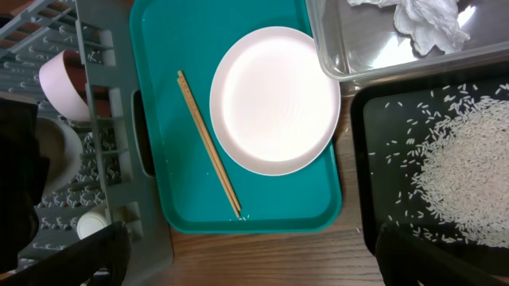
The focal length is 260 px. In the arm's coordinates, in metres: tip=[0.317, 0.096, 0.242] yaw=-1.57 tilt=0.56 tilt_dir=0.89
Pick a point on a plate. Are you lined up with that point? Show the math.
Plate: pixel (276, 102)
Going straight down, the gripper lands at: (341, 154)
Gap right in the image ≈ -0.086 m
Gap up in the image ≈ 0.066 m
Image right, in the arm's axes = (cos(yaw), sin(yaw)) = (cos(-1.57), sin(-1.57)) = (0.001, -1.000)
Image up, in the arm's axes = (-sin(yaw), cos(yaw)) = (1.000, 0.001)
Move = gap right * image right + gap up * image up = -0.086 * (0.001, -1.000) + 0.066 * (1.000, 0.001) = (0.066, 0.086) m
Target = tip + move = (0.317, 0.096) + (0.066, 0.086) = (0.383, 0.182) m
Distance to move = sqrt(0.066^2 + 0.086^2) = 0.108 m
Lined up (within 0.02 m)? 0.108 >= 0.02, so no
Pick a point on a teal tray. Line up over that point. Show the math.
Teal tray: pixel (186, 31)
Going straight down, the gripper lands at: (341, 154)
Gap right in the image ≈ -0.241 m
Gap up in the image ≈ 0.182 m
Image right, in the arm's axes = (cos(yaw), sin(yaw)) = (cos(-1.57), sin(-1.57)) = (0.001, -1.000)
Image up, in the arm's axes = (-sin(yaw), cos(yaw)) = (1.000, 0.001)
Move = gap right * image right + gap up * image up = -0.241 * (0.001, -1.000) + 0.182 * (1.000, 0.001) = (0.182, 0.241) m
Target = tip + move = (0.317, 0.096) + (0.182, 0.241) = (0.499, 0.337) m
Distance to move = sqrt(0.182^2 + 0.241^2) = 0.302 m
Lined up to begin with (within 0.02 m)? 0.302 >= 0.02, so no
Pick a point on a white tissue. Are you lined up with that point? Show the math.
White tissue: pixel (425, 17)
Going straight down, the gripper lands at: (341, 154)
Gap right in the image ≈ 0.074 m
Gap up in the image ≈ 0.134 m
Image right, in the arm's axes = (cos(yaw), sin(yaw)) = (cos(-1.57), sin(-1.57)) = (0.001, -1.000)
Image up, in the arm's axes = (-sin(yaw), cos(yaw)) = (1.000, 0.001)
Move = gap right * image right + gap up * image up = 0.074 * (0.001, -1.000) + 0.134 * (1.000, 0.001) = (0.134, -0.074) m
Target = tip + move = (0.317, 0.096) + (0.134, -0.074) = (0.451, 0.022) m
Distance to move = sqrt(0.134^2 + (-0.074)^2) = 0.153 m
Lined up (within 0.02 m)? 0.153 >= 0.02, so no
